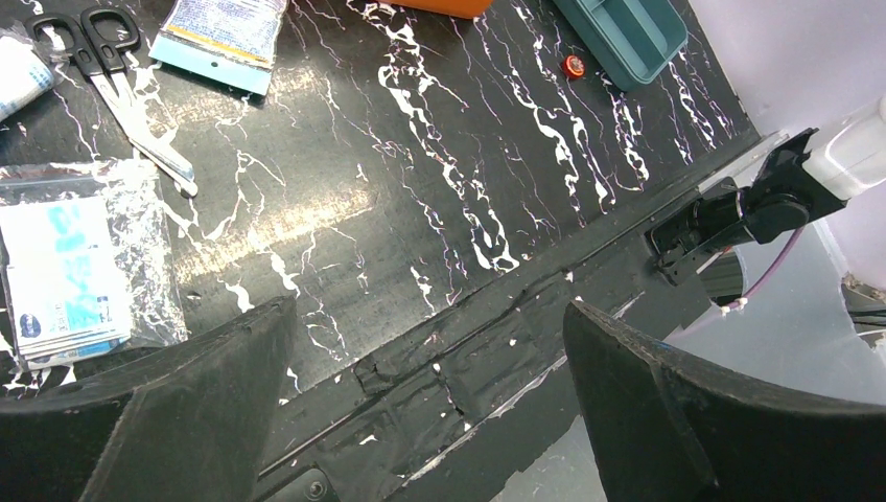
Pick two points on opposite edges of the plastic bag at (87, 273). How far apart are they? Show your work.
Actual size ≈ 12.3 cm
Endpoints: (68, 164), (102, 353)
Size in the image = √((102 − 68)² + (353 − 164)²) = 192 px
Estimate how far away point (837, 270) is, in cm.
68.1
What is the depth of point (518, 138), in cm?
45.5
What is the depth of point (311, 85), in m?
0.369
